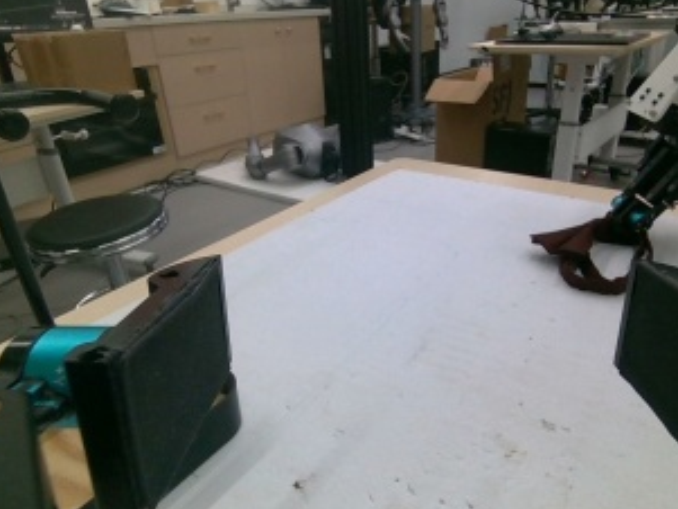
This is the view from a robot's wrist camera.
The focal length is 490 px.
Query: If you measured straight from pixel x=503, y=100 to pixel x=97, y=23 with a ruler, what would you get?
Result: 2.02 m
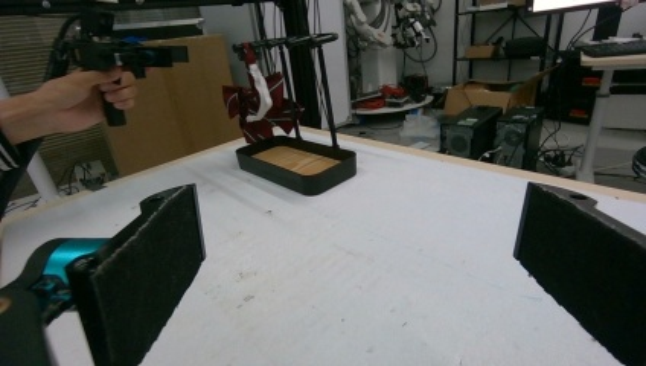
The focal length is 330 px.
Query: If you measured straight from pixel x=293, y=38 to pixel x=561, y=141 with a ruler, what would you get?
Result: 2.34 m
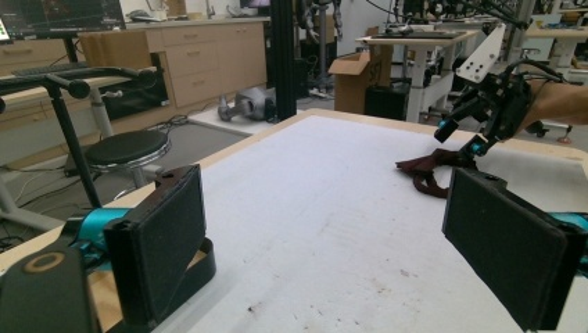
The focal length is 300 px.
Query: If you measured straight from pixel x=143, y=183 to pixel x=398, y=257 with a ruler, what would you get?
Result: 1.27 m
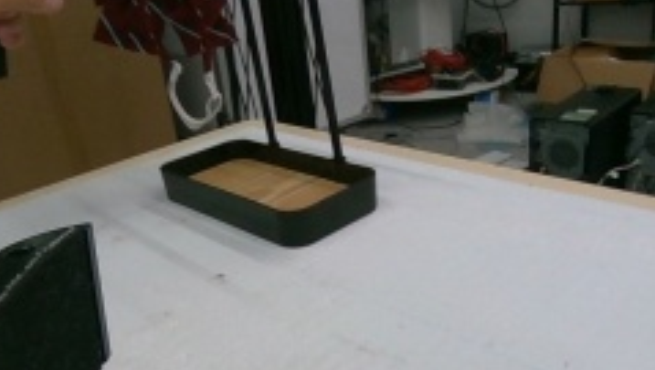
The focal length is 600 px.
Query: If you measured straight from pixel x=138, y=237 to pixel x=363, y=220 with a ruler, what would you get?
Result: 0.18 m
